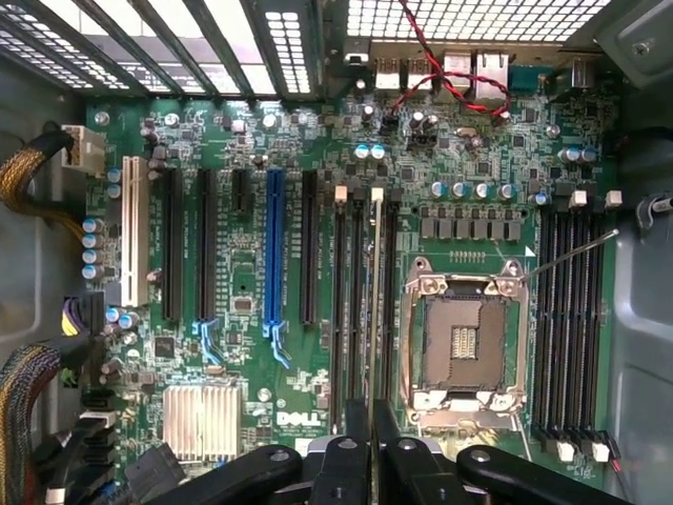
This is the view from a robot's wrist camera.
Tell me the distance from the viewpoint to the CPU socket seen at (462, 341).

Approximately 9.9 inches

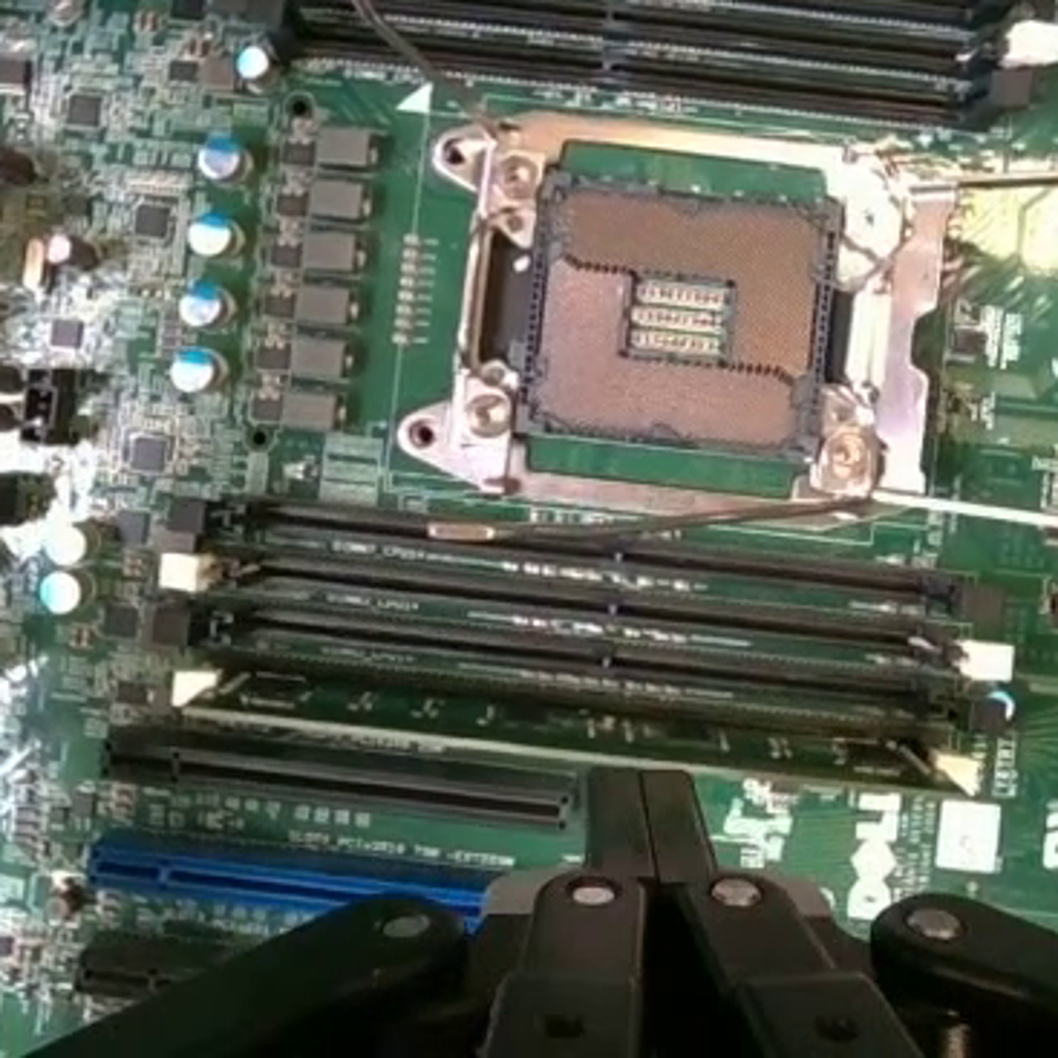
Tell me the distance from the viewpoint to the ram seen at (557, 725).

Approximately 8.2 inches

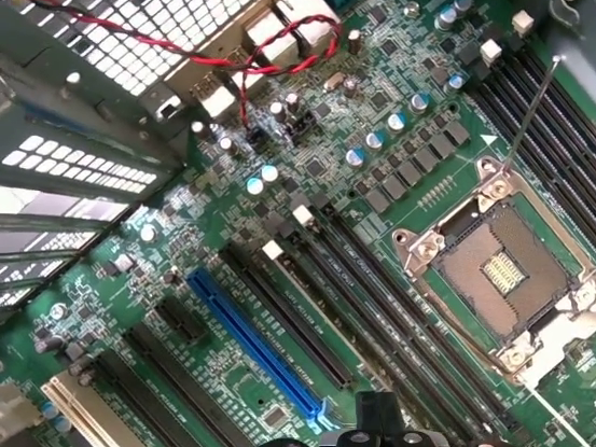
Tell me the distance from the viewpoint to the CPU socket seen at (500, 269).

Approximately 8.4 inches

